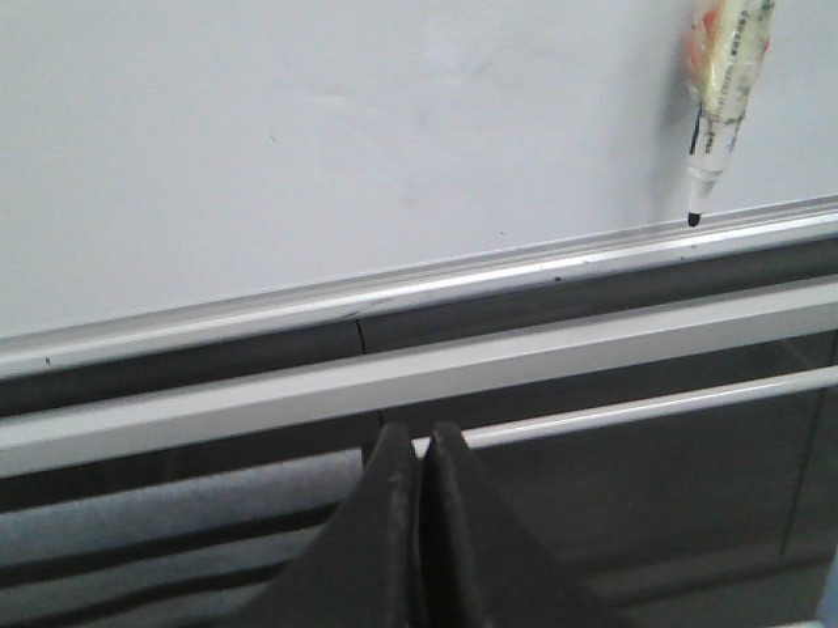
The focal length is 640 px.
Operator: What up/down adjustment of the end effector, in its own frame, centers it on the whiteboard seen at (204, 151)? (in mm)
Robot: Move the gripper 35 mm up.
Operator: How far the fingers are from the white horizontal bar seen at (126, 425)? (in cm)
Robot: Estimated at 23.0 cm.
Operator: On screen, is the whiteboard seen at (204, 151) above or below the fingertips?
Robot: The whiteboard seen at (204, 151) appears above the fingertips in the camera image.
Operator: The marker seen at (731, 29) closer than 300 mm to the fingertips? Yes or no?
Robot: yes
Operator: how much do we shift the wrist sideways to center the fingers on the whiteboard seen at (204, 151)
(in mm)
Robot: Something like 77 mm to the left.
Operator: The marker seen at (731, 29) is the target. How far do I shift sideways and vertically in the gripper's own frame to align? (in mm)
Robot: It's 108 mm to the right and 76 mm up.
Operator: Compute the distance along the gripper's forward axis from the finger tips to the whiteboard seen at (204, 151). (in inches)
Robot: The whiteboard seen at (204, 151) is 5.8 in ahead.
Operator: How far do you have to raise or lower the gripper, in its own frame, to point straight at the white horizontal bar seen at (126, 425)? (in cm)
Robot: It's 9.3 cm down in the gripper's frame.
